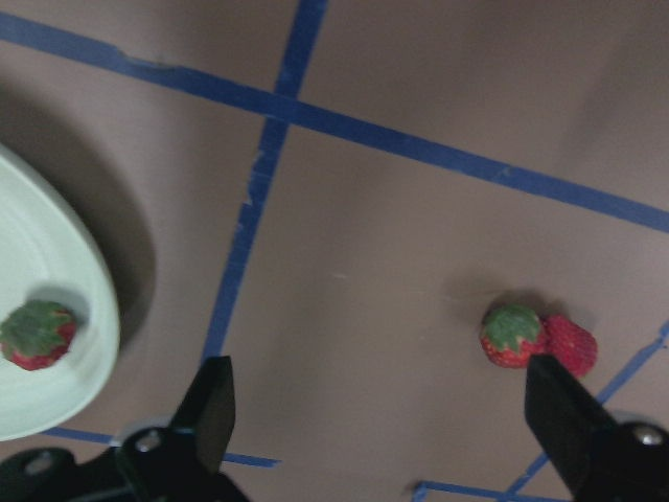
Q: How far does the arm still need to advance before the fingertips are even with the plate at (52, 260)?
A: Roughly 60 millimetres
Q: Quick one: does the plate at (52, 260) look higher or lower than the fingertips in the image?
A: Higher
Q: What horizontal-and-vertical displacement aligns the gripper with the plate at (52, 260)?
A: Left by 142 millimetres and up by 21 millimetres
